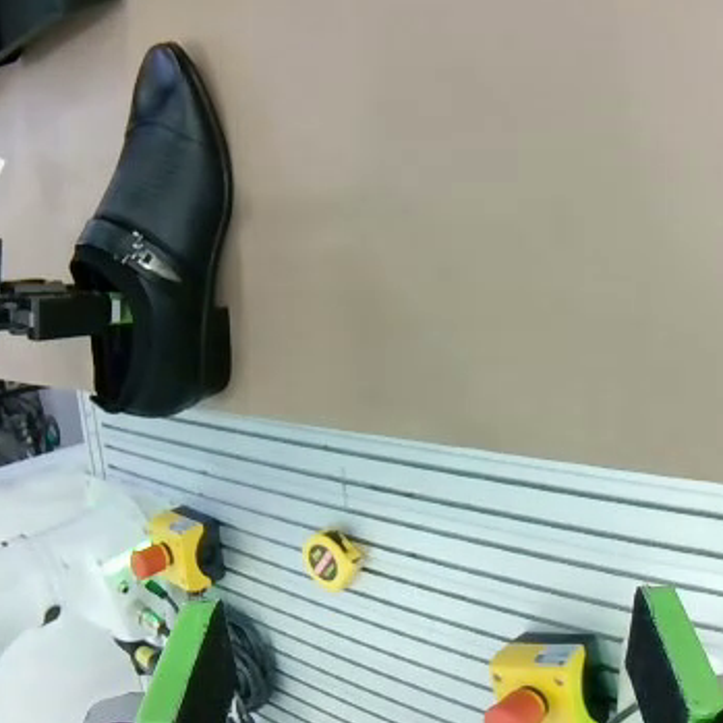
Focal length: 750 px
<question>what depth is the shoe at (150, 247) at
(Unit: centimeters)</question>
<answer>Approximately 49.0cm.</answer>
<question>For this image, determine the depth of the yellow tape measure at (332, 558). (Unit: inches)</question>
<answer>Roughly 28.6in from the viewpoint.</answer>
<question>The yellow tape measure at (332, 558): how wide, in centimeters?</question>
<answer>About 5.8cm across.</answer>
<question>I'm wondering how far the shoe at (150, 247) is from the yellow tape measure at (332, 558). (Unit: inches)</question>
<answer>Approximately 14.5in.</answer>
